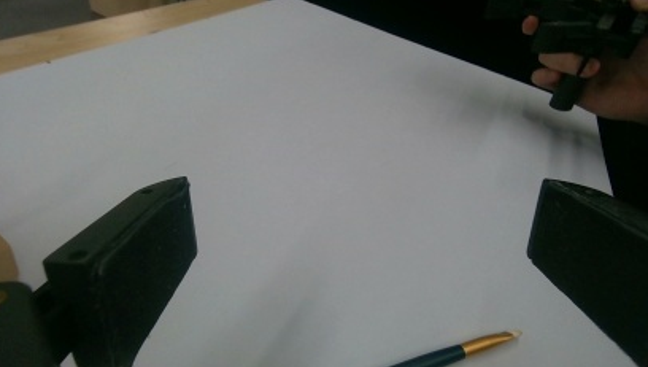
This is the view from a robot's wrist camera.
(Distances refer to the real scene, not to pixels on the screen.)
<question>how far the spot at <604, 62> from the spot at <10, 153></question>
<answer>roughly 51.1 centimetres</answer>
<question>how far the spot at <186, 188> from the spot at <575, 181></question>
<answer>roughly 36.3 centimetres</answer>
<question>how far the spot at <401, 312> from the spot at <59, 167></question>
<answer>roughly 22.8 centimetres</answer>
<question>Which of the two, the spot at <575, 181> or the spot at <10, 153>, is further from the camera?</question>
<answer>the spot at <575, 181></answer>
